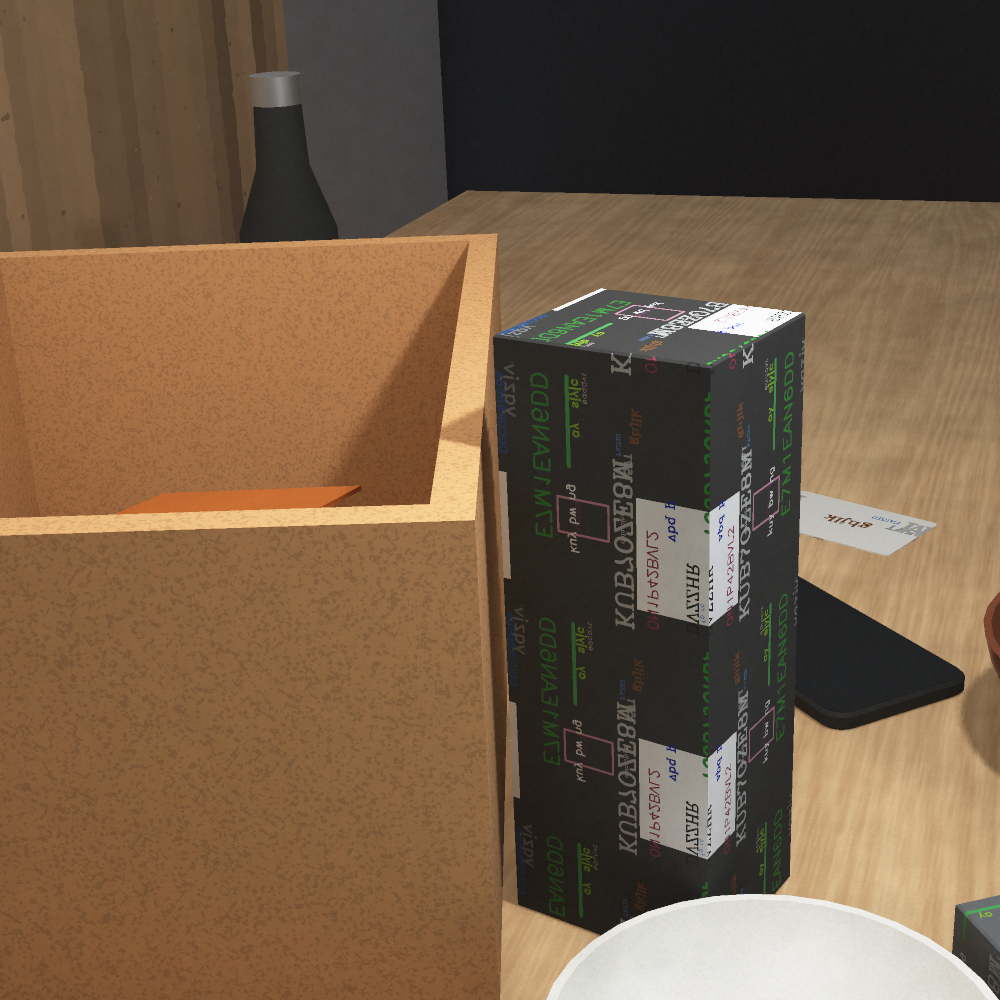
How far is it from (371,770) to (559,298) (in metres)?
0.917

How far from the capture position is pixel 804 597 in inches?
30.72

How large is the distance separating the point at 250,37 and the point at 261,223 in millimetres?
881

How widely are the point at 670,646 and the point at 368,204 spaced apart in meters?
3.412

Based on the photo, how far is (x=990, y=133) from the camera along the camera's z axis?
2926mm

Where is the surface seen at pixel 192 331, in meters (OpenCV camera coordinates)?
(-0.155, -0.085, 0.818)

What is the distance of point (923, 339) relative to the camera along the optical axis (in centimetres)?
120.8

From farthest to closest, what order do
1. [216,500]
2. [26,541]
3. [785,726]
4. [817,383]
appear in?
[817,383]
[216,500]
[785,726]
[26,541]

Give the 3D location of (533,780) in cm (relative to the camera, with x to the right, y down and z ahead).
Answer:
(1.1, 9.4, 54.8)

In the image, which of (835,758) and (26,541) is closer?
(26,541)

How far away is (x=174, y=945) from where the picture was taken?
0.512 meters

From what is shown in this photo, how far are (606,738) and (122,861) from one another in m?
0.156

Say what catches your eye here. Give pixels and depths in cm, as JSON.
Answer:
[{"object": "box", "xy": [650, 599], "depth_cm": 49.6}]

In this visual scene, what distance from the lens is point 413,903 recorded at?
19.87 inches

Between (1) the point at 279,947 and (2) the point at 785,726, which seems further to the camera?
(2) the point at 785,726

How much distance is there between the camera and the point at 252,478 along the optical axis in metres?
0.847

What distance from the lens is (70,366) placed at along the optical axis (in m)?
0.826

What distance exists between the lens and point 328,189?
3715 millimetres
